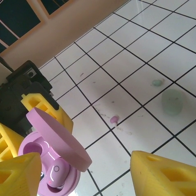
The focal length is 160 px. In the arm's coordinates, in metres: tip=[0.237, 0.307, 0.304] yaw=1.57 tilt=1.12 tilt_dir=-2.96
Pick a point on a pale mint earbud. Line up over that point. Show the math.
Pale mint earbud: at (157, 82)
Going straight down, the gripper lands at: (88, 162)
Offset right in the image ~ 0.096 m
Offset up in the image ~ 0.252 m
Image right, in the arm's axes = (cos(yaw), sin(yaw)) = (cos(1.57), sin(1.57)) = (0.001, 1.000)
Image up, in the arm's axes = (-sin(yaw), cos(yaw)) = (-1.000, 0.001)
Move = offset right * image right + offset up * image up = 0.096 * (0.001, 1.000) + 0.252 * (-1.000, 0.001) = (-0.252, 0.096) m
New position = tip + move = (0.237, 0.307) + (-0.252, 0.096) = (-0.015, 0.403) m
Distance to move = sqrt((-0.252)**2 + 0.096**2) = 0.270 m
Lined up before the move (within 0.02 m)? 0.270 >= 0.02, so no
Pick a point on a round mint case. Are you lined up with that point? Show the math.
Round mint case: at (172, 101)
Going straight down, the gripper lands at: (88, 162)
Offset right in the image ~ 0.115 m
Offset up in the image ~ 0.191 m
Image right, in the arm's axes = (cos(yaw), sin(yaw)) = (cos(1.57), sin(1.57)) = (0.001, 1.000)
Image up, in the arm's axes = (-sin(yaw), cos(yaw)) = (-1.000, 0.001)
Move = offset right * image right + offset up * image up = 0.115 * (0.001, 1.000) + 0.191 * (-1.000, 0.001) = (-0.191, 0.115) m
New position = tip + move = (0.237, 0.307) + (-0.191, 0.115) = (0.046, 0.422) m
Distance to move = sqrt((-0.191)**2 + 0.115**2) = 0.223 m
Lined up (within 0.02 m)? 0.223 >= 0.02, so no
